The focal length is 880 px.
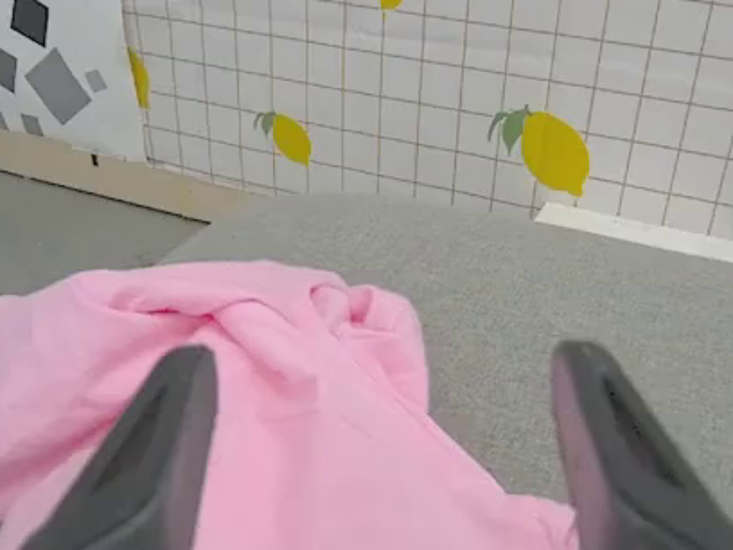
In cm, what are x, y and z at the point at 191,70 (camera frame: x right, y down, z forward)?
(-23.4, -27.0, 116.4)

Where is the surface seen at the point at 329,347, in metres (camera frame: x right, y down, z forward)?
(-0.014, 0.024, 0.299)

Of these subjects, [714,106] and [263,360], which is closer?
[263,360]

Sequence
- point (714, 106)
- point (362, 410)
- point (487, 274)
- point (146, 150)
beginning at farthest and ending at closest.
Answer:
point (146, 150)
point (714, 106)
point (487, 274)
point (362, 410)

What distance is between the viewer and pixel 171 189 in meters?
1.28

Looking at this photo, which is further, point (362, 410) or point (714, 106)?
point (714, 106)

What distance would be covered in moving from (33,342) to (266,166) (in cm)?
91.3

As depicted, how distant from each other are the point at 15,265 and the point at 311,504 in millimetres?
1071

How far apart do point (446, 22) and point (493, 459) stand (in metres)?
0.75

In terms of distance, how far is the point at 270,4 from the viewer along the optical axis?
1.07 meters

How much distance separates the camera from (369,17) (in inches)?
40.54

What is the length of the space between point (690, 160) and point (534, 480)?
0.73 metres

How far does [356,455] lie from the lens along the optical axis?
0.27 meters

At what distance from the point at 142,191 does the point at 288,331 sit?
1.06 metres

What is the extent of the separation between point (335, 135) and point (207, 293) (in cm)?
84.4

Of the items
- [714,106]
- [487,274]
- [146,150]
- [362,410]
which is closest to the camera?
[362,410]

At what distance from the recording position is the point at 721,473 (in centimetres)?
32.5

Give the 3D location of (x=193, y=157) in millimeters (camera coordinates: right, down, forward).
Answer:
(-246, -166, 1233)

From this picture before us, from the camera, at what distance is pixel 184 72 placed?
116.9 cm

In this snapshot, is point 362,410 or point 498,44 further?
point 498,44

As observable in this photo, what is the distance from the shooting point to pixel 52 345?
0.29 metres

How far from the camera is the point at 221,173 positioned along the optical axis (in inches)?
48.34

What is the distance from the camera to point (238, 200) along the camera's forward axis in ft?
4.02
